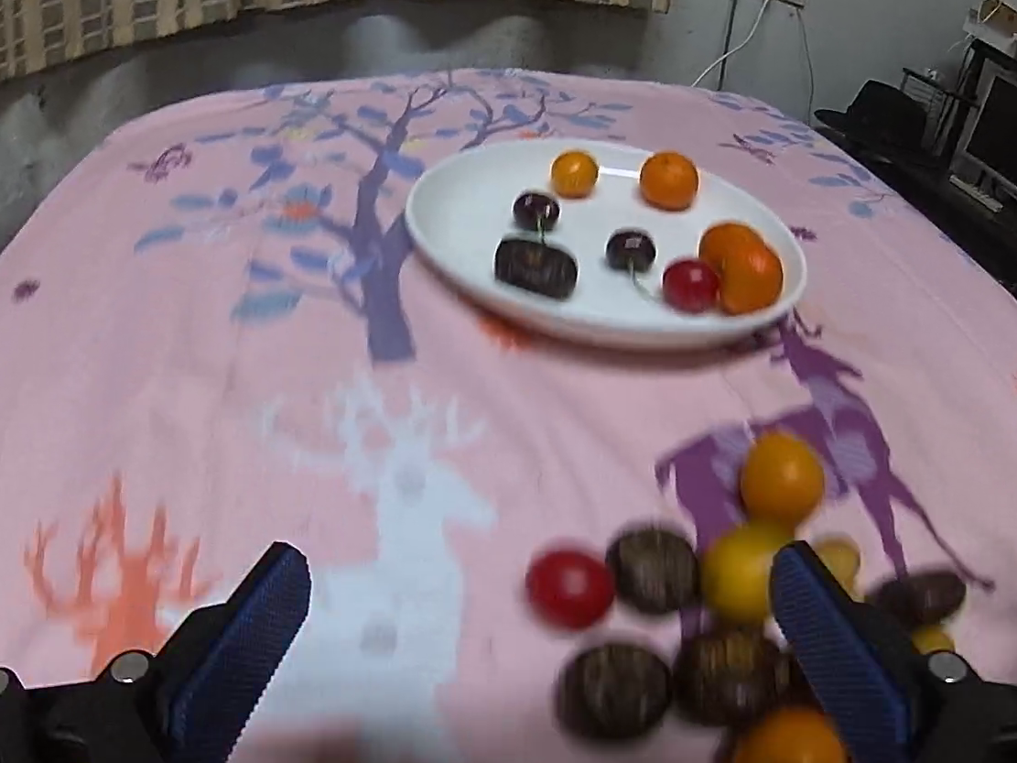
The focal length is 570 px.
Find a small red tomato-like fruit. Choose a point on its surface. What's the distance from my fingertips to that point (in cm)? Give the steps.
Where the fingertips would meet: pixel (537, 539), depth ≈ 13.1 cm
Small red tomato-like fruit: pixel (568, 589), depth ≈ 17.2 cm
Ahead = object depth - fingertip depth = 17.2 - 13.1 = 4.1 cm
Right of the fingertips ≈ 1.0 cm
Down from the fingertips ≈ 2.8 cm
Straight-line distance = √(ahead² + right² + down²) = √(4.1² + 1.0² + 2.8²) = 5.1 cm
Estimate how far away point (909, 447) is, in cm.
26.0
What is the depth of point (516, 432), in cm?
24.4
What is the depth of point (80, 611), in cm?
15.0
